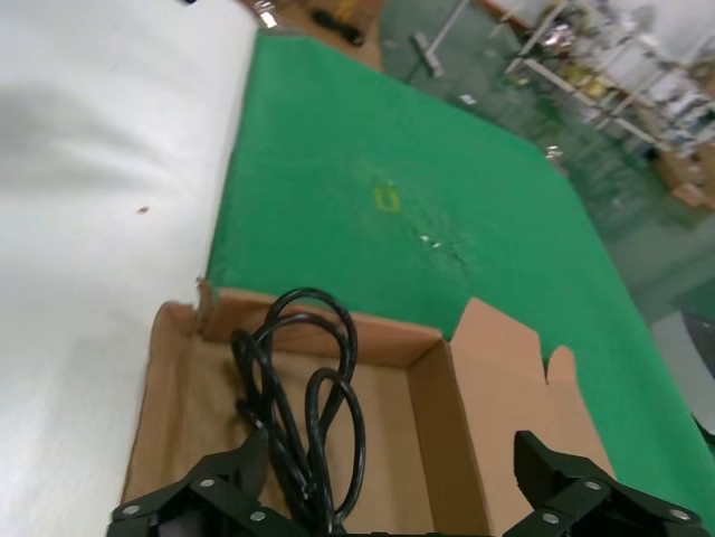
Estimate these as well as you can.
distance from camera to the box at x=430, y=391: 34.0 cm
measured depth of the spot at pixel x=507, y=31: 436.3 cm
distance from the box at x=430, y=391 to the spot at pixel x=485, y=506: 8.9 cm
